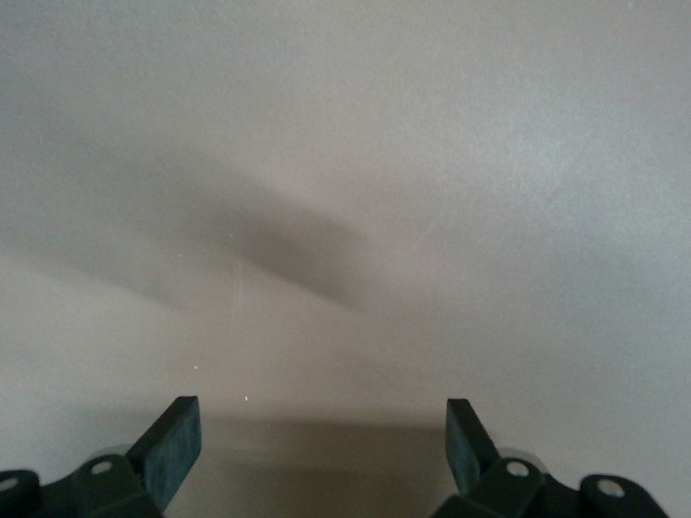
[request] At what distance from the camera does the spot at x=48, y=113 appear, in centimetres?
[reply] 19.1
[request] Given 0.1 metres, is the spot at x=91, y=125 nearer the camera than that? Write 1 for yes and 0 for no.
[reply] 0
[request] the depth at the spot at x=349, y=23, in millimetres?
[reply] 178
